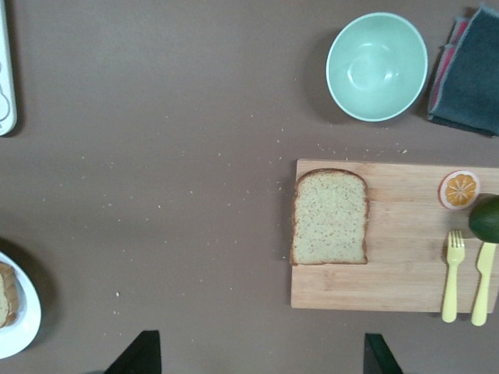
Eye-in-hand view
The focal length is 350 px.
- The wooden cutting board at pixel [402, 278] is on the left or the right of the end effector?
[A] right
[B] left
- [A] right
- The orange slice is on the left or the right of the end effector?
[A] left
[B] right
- [B] right
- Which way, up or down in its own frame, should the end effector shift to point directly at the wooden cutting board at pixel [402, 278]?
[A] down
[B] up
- [A] down
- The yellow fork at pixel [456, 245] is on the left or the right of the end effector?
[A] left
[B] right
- [B] right
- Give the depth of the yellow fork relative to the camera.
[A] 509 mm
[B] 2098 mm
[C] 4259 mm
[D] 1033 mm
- [A] 509 mm
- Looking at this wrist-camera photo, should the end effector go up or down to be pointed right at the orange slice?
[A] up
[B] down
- [A] up
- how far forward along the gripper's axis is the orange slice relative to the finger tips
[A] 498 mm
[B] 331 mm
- [B] 331 mm
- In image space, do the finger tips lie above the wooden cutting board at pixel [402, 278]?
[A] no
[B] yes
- [A] no
